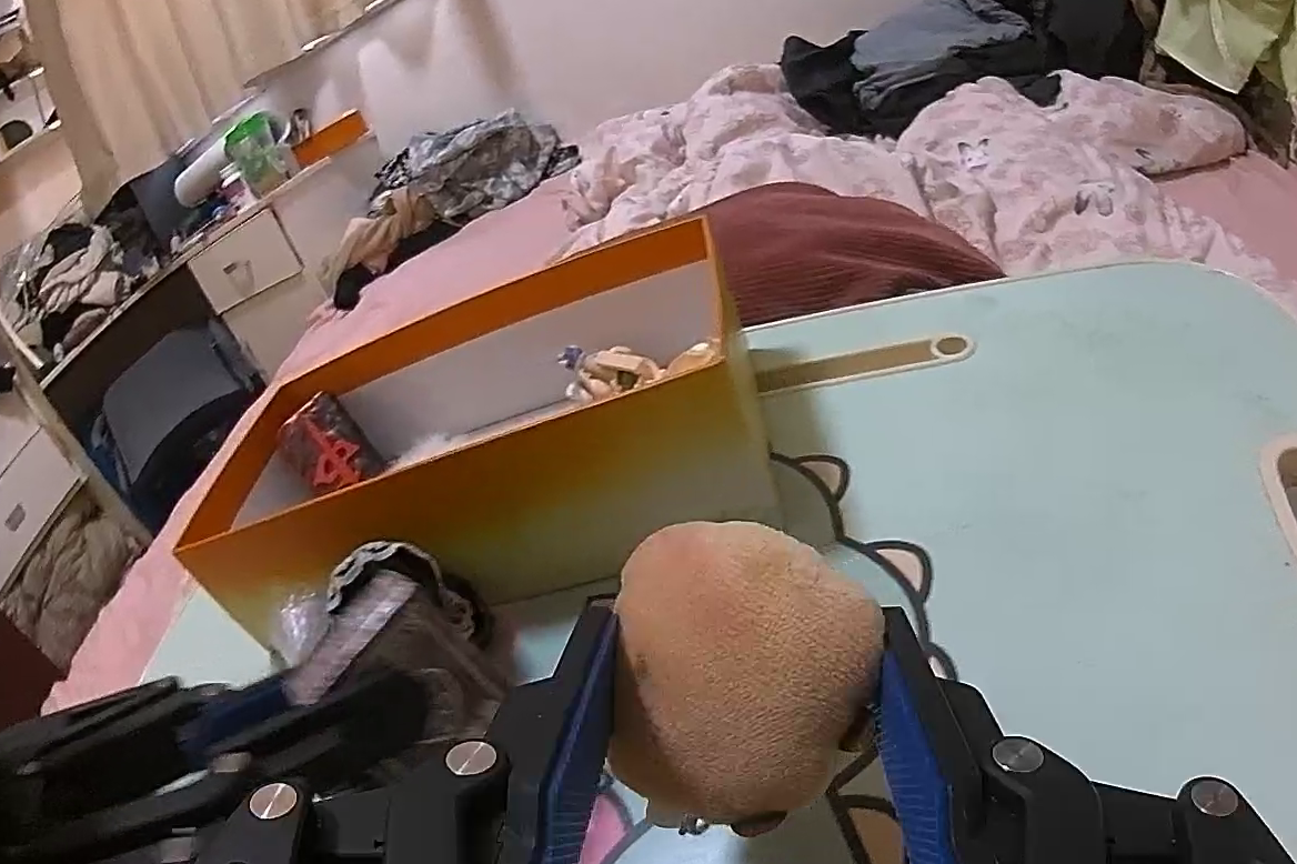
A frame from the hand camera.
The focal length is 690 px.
Exceeds 2cm in width: the tan plush ball? Yes.
how far away is the tan plush ball from the camera in this shot
Give it in centimetres. 10.1cm.
